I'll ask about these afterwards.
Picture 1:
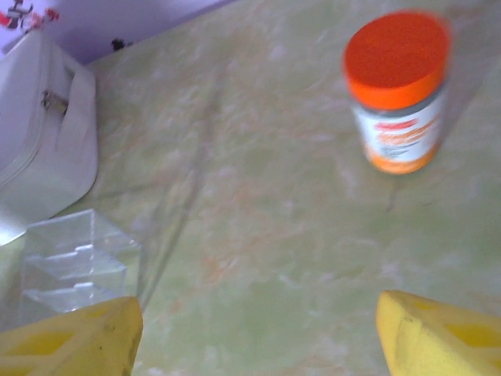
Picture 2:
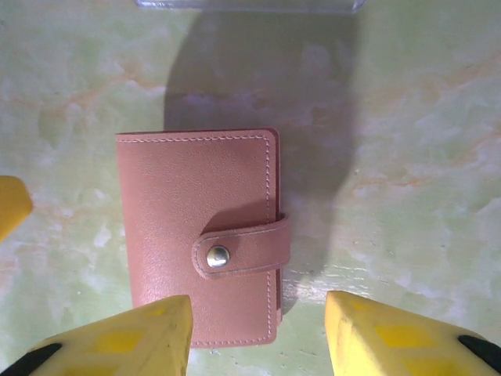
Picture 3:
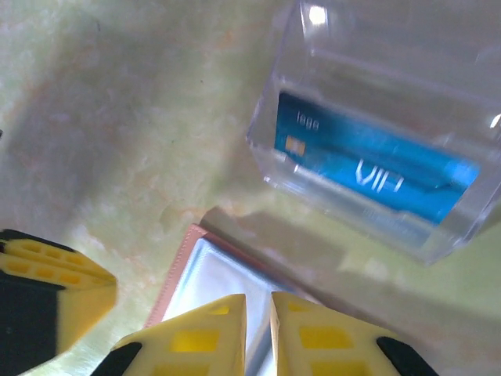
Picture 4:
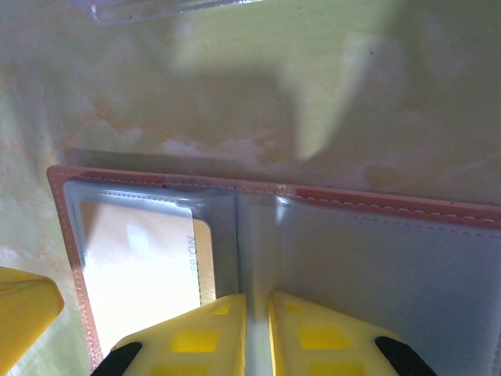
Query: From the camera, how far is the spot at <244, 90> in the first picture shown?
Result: Around 13.7 inches.
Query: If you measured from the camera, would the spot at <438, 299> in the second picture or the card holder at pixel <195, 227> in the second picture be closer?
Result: The card holder at pixel <195, 227> in the second picture.
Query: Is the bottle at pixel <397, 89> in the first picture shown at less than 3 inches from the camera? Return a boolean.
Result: False
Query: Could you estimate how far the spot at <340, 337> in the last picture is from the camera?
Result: Around 2.7 inches.
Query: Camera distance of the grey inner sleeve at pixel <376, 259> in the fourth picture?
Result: Around 2.9 inches.
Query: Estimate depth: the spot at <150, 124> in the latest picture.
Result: Around 3.9 inches.
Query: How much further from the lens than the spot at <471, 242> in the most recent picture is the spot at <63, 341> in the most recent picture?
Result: Around 4.5 inches.
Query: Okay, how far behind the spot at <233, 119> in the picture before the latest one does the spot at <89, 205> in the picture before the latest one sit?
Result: Around 2.0 inches.
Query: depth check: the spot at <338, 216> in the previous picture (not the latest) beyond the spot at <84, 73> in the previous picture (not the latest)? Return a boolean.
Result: False
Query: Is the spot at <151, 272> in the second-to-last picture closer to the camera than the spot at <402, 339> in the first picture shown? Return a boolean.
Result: False
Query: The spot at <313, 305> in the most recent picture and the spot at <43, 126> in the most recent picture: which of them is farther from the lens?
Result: The spot at <43, 126> in the most recent picture.
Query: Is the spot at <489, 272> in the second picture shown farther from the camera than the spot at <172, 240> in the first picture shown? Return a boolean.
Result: False
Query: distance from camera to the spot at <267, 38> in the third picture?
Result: Around 7.8 inches.
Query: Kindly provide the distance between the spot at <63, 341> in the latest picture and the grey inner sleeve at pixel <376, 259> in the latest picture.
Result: Around 7.5 inches.
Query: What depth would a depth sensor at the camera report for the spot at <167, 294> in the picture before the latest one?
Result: Around 8.4 inches.
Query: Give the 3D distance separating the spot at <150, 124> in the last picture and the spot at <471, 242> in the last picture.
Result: Around 3.7 inches.
